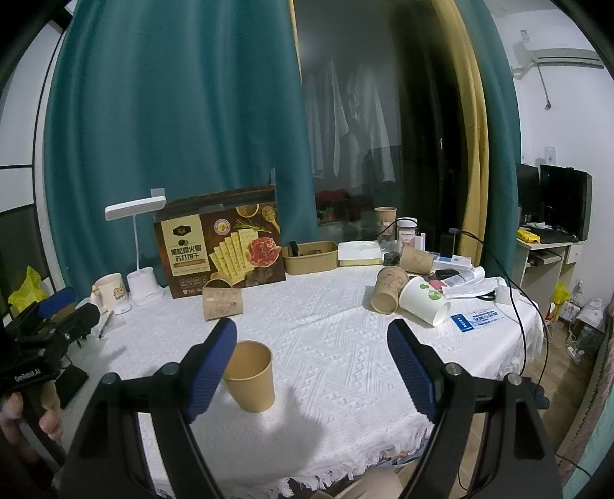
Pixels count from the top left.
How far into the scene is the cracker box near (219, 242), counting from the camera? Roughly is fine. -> Maybe 0.57m.
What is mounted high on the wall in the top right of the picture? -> An air conditioner.
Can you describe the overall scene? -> A table with a white cloth stands in front of a dark window with teal and yellow curtains. Paper cups, a lamp, a food box and various small items are spread over it, and black gripper fingers reach in from the bottom. On the right, a desk with dark monitors stands against a white wall.
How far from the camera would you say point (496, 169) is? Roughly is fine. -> The depth is 0.74m.
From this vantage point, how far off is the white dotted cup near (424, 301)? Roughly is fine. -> That's 0.38m.
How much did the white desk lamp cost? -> The photo doesn't show what the lamp cost, so I can't tell.
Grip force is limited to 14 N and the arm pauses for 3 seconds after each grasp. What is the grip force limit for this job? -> 14 N.
